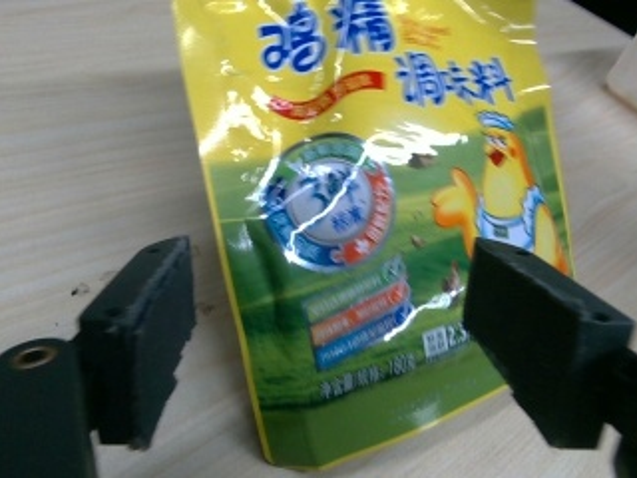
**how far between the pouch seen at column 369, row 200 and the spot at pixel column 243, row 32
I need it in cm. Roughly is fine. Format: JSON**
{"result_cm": 7}

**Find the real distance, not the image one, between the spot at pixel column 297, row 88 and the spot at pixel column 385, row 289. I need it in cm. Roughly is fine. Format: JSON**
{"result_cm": 7}

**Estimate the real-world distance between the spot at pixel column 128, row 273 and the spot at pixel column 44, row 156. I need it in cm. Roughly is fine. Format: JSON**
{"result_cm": 15}

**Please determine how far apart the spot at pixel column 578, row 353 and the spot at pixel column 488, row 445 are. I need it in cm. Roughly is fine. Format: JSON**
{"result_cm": 11}

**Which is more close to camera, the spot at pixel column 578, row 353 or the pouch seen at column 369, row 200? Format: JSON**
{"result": "spot at pixel column 578, row 353"}

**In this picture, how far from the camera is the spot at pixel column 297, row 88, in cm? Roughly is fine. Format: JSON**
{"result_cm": 14}

